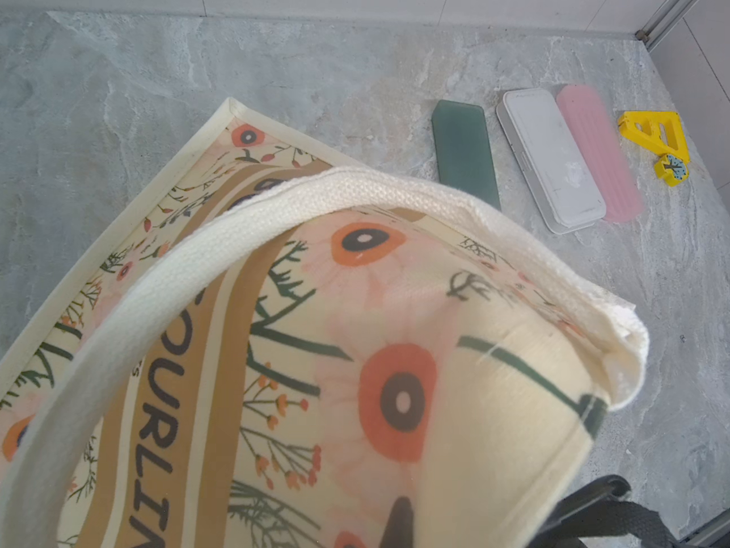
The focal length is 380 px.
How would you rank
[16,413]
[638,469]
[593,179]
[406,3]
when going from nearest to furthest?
[16,413] → [638,469] → [593,179] → [406,3]

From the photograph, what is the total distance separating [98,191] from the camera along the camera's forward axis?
40.6cm

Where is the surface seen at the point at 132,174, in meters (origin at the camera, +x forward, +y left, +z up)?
(0.416, 0.223, 0.090)

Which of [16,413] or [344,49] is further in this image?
[344,49]

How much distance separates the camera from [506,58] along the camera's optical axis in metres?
0.578

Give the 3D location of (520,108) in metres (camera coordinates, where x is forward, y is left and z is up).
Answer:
(0.510, -0.219, 0.214)

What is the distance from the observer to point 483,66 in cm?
56.0

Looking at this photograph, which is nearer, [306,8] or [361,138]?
[361,138]

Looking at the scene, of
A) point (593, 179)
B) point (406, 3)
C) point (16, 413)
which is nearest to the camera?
point (16, 413)

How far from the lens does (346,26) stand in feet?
1.742

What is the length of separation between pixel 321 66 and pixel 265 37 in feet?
0.236

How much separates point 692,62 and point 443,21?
0.480 metres

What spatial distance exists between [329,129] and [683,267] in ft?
1.790

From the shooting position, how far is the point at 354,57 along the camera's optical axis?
1.703 ft

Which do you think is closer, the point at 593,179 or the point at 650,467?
the point at 650,467

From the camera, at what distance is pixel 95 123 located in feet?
1.406

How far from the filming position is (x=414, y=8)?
557 millimetres

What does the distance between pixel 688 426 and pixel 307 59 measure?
65.6cm

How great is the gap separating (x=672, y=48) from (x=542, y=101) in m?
0.389

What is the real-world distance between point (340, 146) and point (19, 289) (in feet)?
1.046

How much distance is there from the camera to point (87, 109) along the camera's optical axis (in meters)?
0.432

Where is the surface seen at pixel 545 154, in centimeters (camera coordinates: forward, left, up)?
(49.3, -24.8, 15.2)

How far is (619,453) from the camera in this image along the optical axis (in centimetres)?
39.9
